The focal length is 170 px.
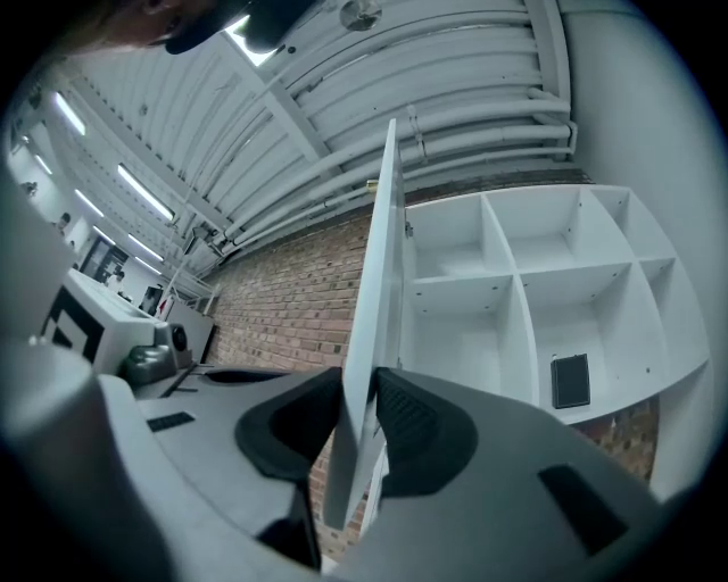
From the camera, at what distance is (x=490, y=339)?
1.491 ft

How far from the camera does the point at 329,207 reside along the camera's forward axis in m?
1.34

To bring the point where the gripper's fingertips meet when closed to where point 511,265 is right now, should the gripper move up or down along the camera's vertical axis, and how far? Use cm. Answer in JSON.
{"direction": "up", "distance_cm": 10.2}

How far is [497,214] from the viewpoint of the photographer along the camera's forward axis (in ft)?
1.65

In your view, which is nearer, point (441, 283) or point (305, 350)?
point (441, 283)

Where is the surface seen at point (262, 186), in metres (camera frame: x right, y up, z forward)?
(-1.149, 1.135, 1.633)

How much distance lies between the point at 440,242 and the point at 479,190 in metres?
0.60

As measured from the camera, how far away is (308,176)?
110.7 cm

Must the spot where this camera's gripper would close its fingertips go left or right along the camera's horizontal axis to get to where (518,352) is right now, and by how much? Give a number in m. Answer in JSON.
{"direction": "right", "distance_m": 0.348}

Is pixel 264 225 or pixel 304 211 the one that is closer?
pixel 304 211

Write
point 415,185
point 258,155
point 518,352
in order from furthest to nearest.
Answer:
point 258,155 > point 415,185 > point 518,352

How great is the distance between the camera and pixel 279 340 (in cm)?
100.2

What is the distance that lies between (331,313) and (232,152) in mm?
1962

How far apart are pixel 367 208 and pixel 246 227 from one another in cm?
203.5

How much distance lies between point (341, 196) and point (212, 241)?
7.747 ft

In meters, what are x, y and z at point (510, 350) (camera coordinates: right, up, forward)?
(0.369, -0.162, 0.339)

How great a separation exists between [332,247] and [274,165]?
1155 mm

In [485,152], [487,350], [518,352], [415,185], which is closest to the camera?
[518,352]

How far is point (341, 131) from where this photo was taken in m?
1.10

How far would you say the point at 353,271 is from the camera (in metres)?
1.00

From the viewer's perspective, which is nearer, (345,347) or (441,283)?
(441,283)

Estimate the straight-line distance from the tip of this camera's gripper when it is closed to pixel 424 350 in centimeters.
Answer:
50.9

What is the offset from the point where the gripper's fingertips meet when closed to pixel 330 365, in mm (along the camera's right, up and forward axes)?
(-148, -322, 657)

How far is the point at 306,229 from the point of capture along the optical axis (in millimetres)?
1597

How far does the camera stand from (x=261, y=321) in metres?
1.20

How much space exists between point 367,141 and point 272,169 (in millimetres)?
1170

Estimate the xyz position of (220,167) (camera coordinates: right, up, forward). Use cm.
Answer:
(-163.6, 136.3, 138.4)
